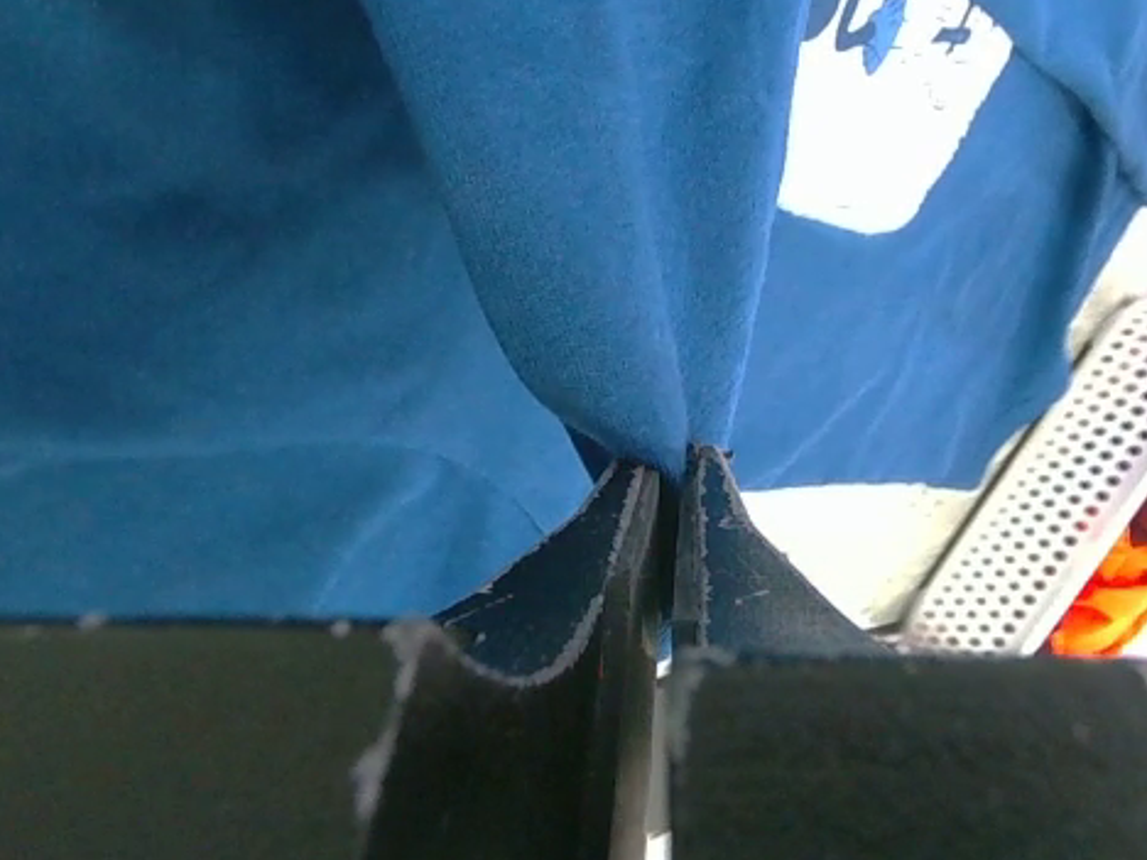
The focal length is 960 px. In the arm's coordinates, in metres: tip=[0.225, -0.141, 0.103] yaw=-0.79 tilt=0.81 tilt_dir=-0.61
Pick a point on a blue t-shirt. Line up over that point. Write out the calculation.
Blue t-shirt: pixel (336, 224)
Where the gripper would land: (377, 222)
Gap right in the image ~ -0.008 m
Gap up in the image ~ 0.003 m
Image right, in the arm's axes = (cos(yaw), sin(yaw)) = (cos(-0.79), sin(-0.79)) = (0.704, -0.710)
Image up, in the arm's axes = (-sin(yaw), cos(yaw)) = (0.710, 0.704)
Move = gap right * image right + gap up * image up = -0.008 * (0.704, -0.710) + 0.003 * (0.710, 0.704) = (-0.004, 0.008) m
Goal = tip + move = (0.225, -0.141) + (-0.004, 0.008) = (0.221, -0.133) m
Length of the move = sqrt((-0.004)**2 + 0.008**2) = 0.009 m
Lined up to begin with (within 0.02 m)? 0.009 < 0.02, so yes
